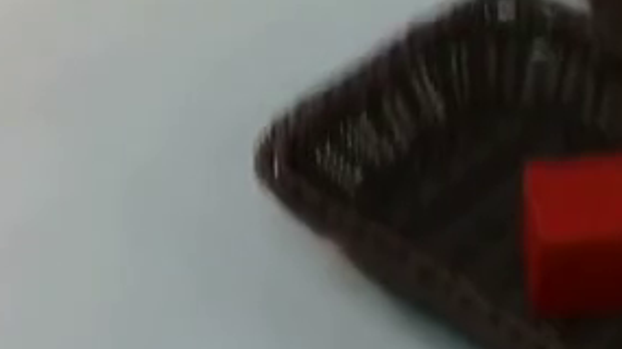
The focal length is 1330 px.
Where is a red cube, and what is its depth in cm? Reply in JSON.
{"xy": [590, 221], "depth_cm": 55.4}
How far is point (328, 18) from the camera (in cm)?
77.4
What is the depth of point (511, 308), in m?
0.589
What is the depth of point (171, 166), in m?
0.693
